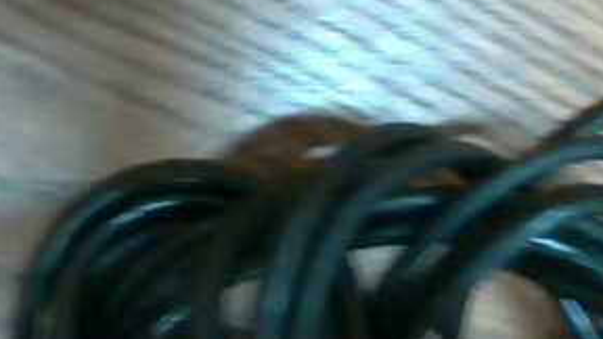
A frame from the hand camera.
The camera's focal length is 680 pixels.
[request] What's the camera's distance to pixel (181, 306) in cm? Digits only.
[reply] 11.6
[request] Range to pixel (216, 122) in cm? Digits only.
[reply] 12.5
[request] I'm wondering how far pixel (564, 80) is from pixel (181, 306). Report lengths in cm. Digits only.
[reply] 8.7
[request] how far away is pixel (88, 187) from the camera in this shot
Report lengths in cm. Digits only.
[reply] 12.1
